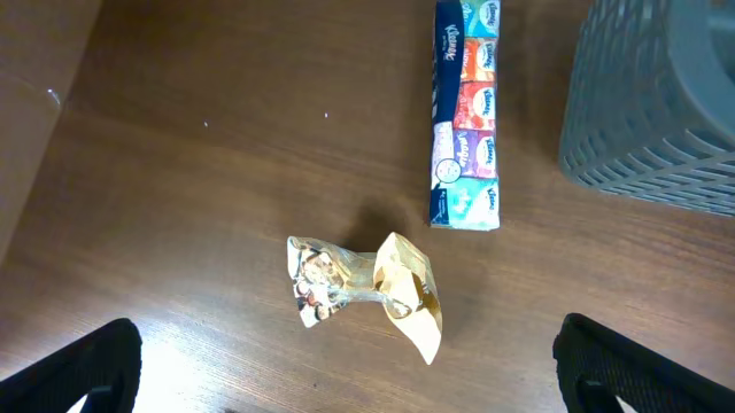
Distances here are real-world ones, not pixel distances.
The distance separating the spot at x=671, y=306 and the spot at x=320, y=235 is roughly 40.9 centimeters.
The spot at x=279, y=52 lies at roughly 51.0 centimeters from the camera.
The spot at x=601, y=227 appears at a camera distance of 43.3 centimeters.
Seen from the camera, the spot at x=320, y=235 lies at a depth of 46.5 centimeters.
The real-world distance between the spot at x=54, y=143 and the spot at x=523, y=16 is approximately 66.8 centimeters.
The z-distance from the camera to the spot at x=505, y=371 is 42.1 centimeters.
The estimated depth of the spot at x=523, y=16 from the camera is 48.2 centimeters.
